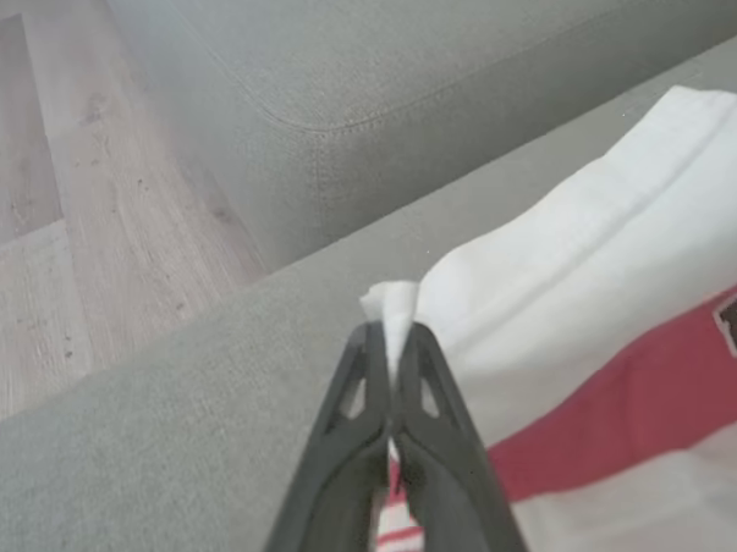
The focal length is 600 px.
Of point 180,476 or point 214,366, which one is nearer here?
point 180,476

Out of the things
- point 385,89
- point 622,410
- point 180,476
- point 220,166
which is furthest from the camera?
point 220,166

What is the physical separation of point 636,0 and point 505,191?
1.070 ft

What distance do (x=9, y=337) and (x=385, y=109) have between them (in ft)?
2.274

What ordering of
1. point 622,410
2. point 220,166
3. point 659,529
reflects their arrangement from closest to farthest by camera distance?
point 659,529, point 622,410, point 220,166

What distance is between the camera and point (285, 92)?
1.702ft

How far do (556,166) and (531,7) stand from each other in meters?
0.253

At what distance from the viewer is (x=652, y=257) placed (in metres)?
0.136

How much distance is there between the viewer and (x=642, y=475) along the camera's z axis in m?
0.188

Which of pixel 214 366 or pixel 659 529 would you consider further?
pixel 214 366

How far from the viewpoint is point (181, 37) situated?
26.93 inches

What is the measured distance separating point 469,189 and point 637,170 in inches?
8.63

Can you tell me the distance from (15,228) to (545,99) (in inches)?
37.00

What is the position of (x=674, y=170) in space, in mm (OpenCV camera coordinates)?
(73, -25, 139)

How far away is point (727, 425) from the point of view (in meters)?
0.194

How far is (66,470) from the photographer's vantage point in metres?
0.265

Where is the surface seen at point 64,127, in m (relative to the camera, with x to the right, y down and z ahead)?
(-0.646, -0.316, 1.290)

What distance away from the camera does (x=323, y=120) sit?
491mm

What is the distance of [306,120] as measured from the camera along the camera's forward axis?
1.633ft

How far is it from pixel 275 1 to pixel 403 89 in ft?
0.689

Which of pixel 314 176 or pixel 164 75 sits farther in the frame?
pixel 164 75

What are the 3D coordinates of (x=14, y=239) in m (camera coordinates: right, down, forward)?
(-0.606, -0.062, 1.035)

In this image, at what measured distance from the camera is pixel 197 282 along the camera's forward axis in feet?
2.876
